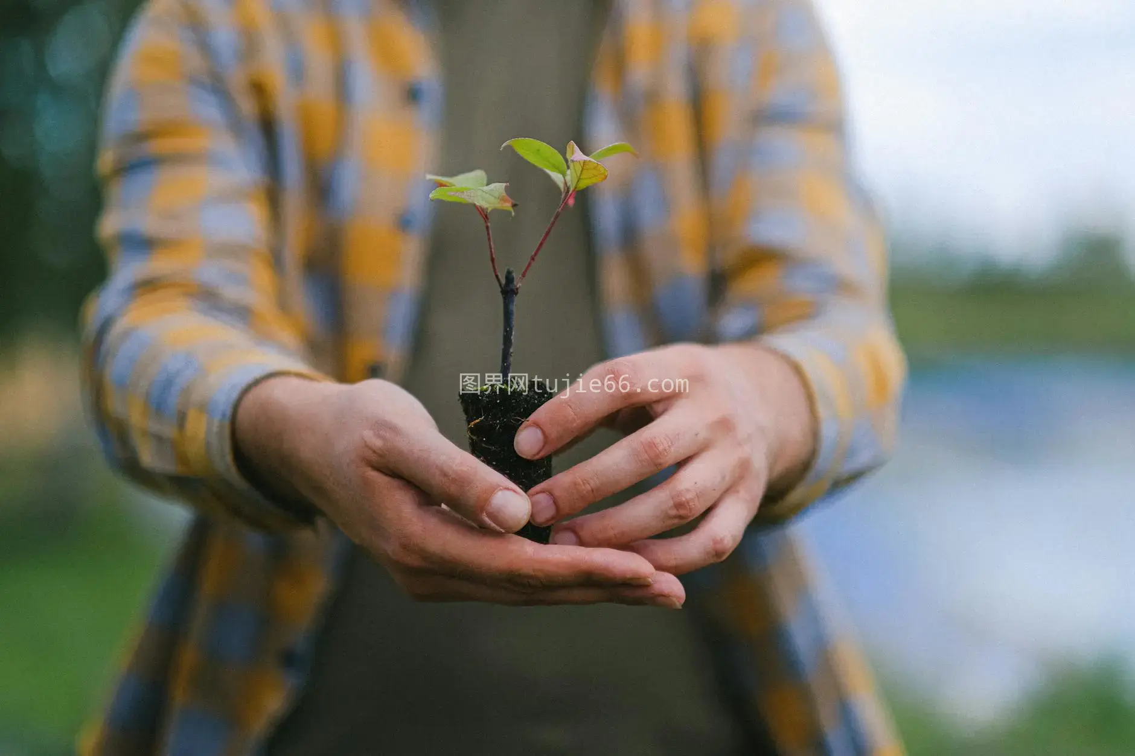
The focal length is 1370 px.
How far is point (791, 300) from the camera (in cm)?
59.8
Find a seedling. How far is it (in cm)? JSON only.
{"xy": [506, 400], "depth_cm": 49.9}
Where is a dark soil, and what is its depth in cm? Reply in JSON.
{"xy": [500, 436], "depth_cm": 50.2}
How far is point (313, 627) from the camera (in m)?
0.591
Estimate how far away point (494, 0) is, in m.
0.647
